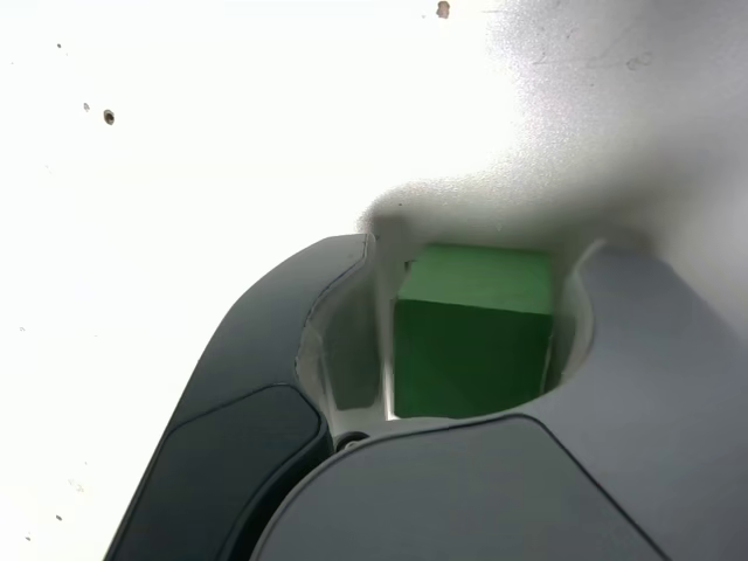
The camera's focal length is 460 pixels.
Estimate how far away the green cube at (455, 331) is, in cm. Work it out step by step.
Actual size ~ 3.8 cm
Edge pixels: (393, 331), (552, 331)
Apparent size = 552 - 393 = 159 px
Distance = focal length * actual size / apparent size = 460 * 3.8 / 159 = 11.0 cm
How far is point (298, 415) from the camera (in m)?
0.070
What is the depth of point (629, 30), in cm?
11.0
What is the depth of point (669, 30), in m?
0.108
